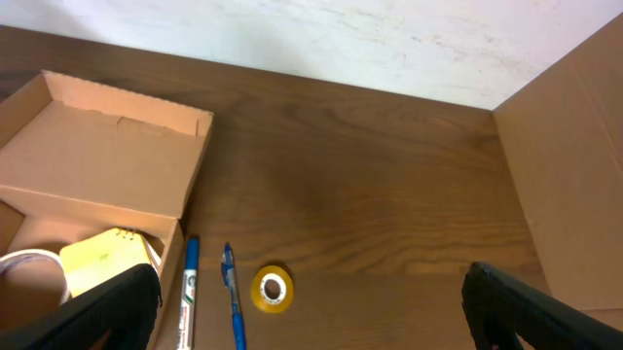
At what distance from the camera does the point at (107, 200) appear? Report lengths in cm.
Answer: 32.2 cm from the camera.
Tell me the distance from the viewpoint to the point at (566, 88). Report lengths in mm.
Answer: Maybe 547 mm.
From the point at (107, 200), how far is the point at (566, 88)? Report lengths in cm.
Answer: Straight line: 71.6 cm.
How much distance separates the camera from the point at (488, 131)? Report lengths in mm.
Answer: About 666 mm from the camera.
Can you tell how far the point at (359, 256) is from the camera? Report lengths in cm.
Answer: About 47.2 cm.
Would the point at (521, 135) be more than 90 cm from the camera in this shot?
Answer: no
